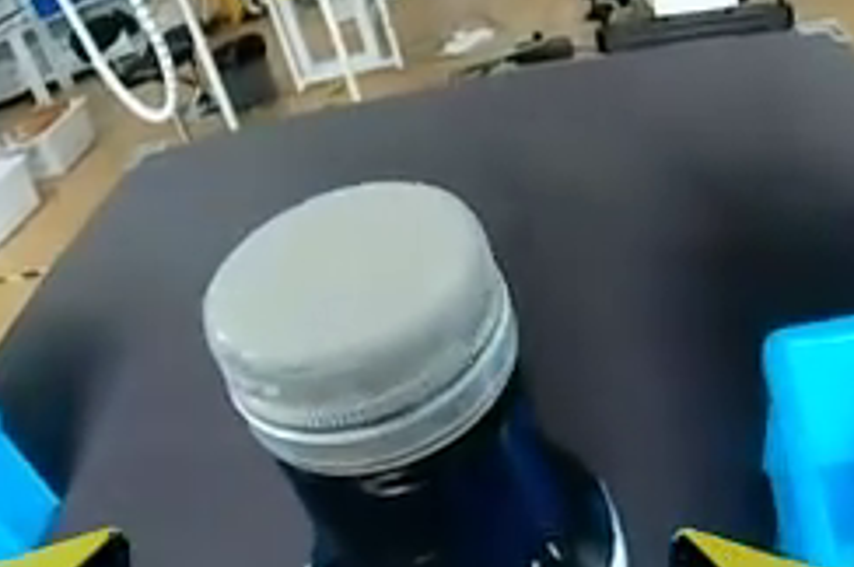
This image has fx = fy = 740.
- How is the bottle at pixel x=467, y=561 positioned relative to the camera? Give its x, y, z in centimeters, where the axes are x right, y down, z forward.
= (0.6, 4.2, 10.9)
